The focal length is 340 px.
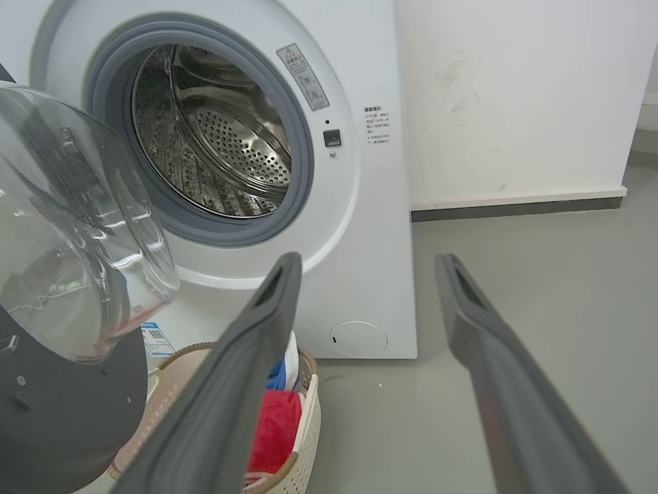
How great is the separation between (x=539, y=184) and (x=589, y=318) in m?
0.483

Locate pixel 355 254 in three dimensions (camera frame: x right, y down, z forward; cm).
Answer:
(4.2, 1.1, 54.6)

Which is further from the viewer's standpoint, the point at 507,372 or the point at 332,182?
the point at 332,182

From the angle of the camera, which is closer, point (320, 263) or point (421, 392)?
point (320, 263)

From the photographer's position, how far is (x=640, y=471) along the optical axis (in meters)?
0.452

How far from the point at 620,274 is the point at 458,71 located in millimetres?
675

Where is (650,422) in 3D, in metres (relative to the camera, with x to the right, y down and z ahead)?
(0.536, 0.296, 0.500)

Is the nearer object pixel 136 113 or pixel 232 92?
pixel 136 113

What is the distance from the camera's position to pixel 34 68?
0.473 m

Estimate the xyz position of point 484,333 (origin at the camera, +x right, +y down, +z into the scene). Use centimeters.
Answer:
(3.7, 2.1, 7.8)

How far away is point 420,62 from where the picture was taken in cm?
88.3

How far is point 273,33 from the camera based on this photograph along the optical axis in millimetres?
403

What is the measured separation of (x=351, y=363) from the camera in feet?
2.409

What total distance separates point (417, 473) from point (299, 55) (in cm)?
63.6

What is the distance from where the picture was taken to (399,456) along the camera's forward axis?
0.559 m

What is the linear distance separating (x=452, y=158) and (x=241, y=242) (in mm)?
720

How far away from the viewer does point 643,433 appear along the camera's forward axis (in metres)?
0.489

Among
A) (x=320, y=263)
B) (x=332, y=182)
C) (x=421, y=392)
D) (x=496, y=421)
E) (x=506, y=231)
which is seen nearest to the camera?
(x=496, y=421)

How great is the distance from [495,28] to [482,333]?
1.006m

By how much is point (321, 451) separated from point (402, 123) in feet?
1.826

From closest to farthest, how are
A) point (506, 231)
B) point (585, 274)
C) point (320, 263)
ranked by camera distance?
point (320, 263) < point (585, 274) < point (506, 231)

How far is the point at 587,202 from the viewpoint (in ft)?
3.289

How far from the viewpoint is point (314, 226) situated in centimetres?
55.2
